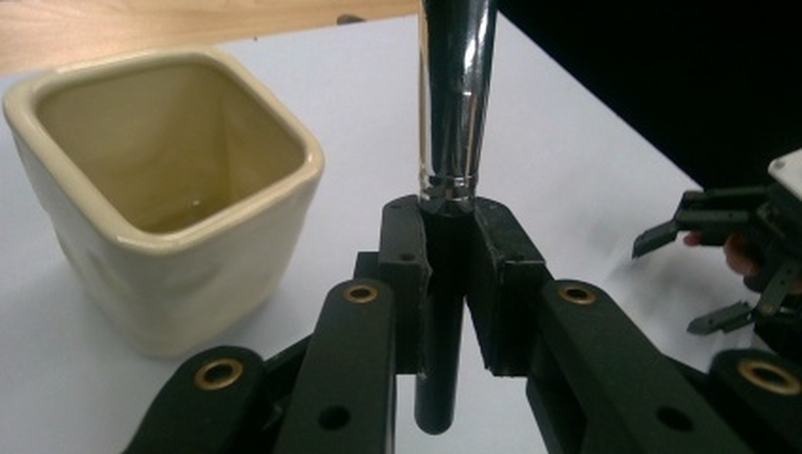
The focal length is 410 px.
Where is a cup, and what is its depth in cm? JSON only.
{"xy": [171, 157], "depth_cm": 19.9}
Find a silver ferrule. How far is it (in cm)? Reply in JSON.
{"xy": [458, 21], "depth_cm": 7.8}
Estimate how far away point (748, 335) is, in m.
0.403
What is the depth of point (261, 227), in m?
0.149
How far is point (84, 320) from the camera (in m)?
0.197
